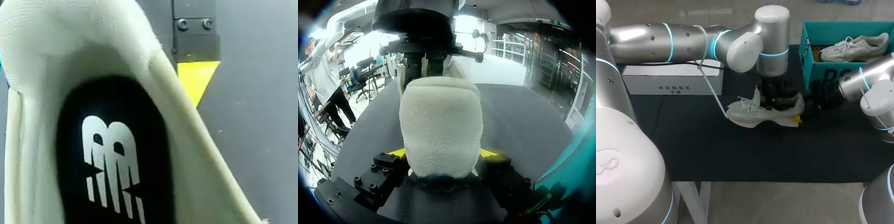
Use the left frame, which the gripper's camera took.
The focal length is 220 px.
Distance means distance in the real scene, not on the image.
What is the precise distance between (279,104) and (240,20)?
0.310 feet

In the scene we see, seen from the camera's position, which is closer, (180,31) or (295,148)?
(180,31)

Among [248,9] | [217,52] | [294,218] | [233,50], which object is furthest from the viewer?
[248,9]

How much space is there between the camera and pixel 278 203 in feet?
0.419

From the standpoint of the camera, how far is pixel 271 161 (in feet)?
0.457

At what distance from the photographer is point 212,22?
96mm

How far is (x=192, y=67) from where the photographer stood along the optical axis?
100mm

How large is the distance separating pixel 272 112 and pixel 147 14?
0.464 ft

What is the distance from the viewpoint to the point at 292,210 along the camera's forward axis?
125 millimetres

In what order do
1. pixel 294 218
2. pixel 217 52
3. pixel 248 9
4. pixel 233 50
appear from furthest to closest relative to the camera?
pixel 248 9 > pixel 233 50 > pixel 294 218 > pixel 217 52

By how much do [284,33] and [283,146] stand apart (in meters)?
0.128

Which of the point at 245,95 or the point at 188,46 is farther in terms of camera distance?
the point at 245,95

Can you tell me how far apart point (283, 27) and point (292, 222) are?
19.7cm

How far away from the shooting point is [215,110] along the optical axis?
0.507 ft

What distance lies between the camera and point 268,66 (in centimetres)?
16.9

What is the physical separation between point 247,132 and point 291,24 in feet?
0.496

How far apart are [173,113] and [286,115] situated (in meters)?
0.137

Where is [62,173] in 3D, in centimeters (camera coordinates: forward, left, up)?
(10.6, 4.8, -3.0)

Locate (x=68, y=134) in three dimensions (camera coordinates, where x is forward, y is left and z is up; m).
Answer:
(0.110, 0.044, -0.010)

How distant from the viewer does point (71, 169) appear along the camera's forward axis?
10.6 centimetres

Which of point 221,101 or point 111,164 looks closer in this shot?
point 111,164

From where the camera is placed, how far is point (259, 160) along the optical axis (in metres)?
0.140

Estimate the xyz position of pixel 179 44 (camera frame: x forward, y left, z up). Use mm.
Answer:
(97, -13, 32)
